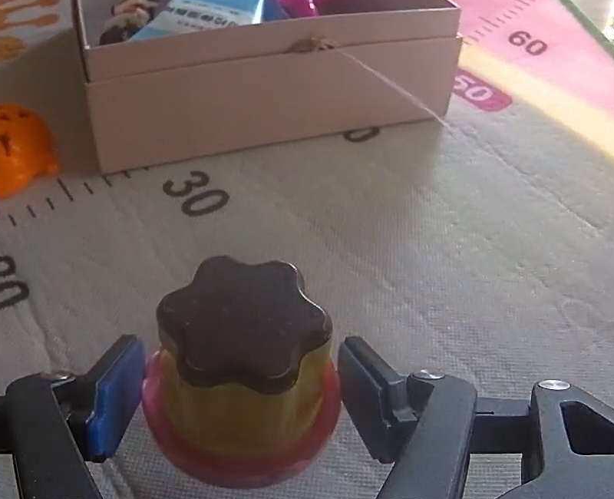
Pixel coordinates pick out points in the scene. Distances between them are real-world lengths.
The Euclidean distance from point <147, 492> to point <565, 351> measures 6.5 inches.
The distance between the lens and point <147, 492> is 6.4 inches.
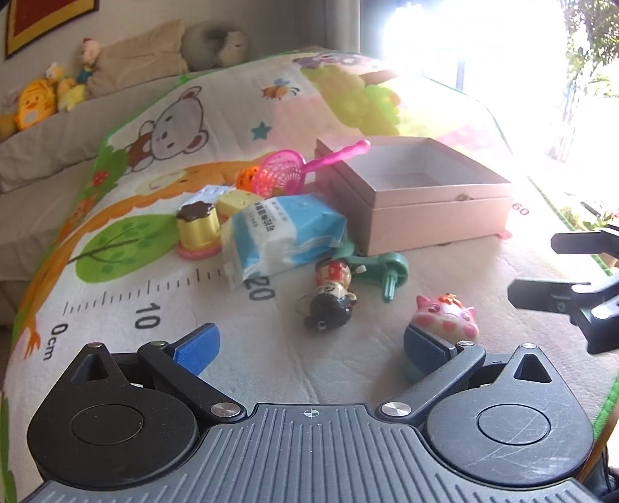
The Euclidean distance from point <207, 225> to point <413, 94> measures 21.7 inches.
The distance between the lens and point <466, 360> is 3.2 inches.
